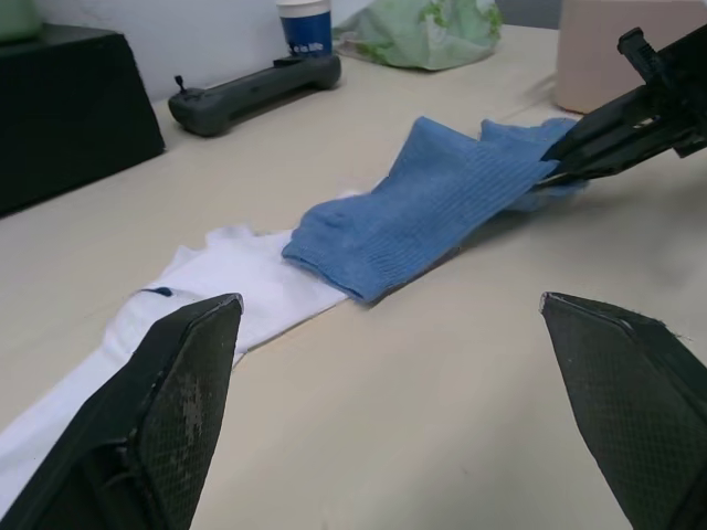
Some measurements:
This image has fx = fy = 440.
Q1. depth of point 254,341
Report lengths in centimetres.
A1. 22.8 centimeters.

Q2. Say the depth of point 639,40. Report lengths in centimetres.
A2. Roughly 21.1 centimeters.

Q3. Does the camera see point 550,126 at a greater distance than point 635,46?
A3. Yep

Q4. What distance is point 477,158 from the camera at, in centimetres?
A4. Looks like 25.6 centimeters.

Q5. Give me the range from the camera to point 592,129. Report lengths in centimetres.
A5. Estimated at 24.2 centimeters.

